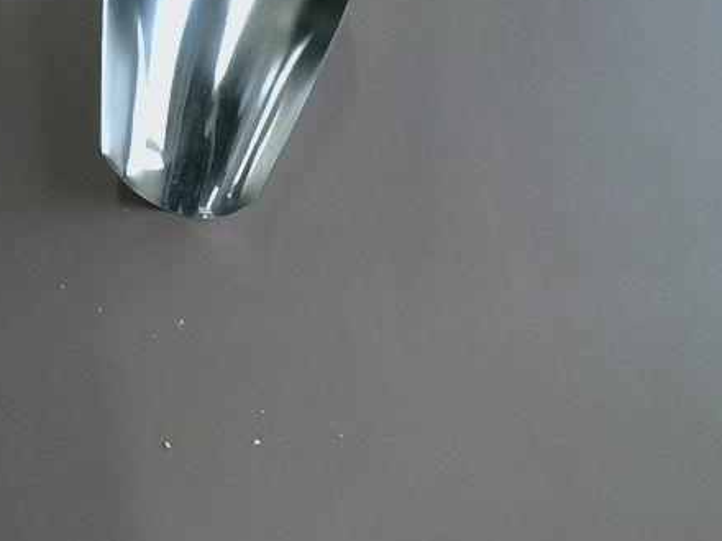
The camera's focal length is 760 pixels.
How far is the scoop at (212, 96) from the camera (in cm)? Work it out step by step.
Physical size ≈ 8.5 cm
Edge pixels: (100, 96), (307, 96)
Size in pixels = 307 − 100 = 207 px
Distance from the camera = focal length × physical size ÷ size in pixels = 760 × 8.5 ÷ 207 = 31.2 cm
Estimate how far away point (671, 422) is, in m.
0.345
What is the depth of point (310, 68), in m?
0.317
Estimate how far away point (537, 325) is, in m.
0.340
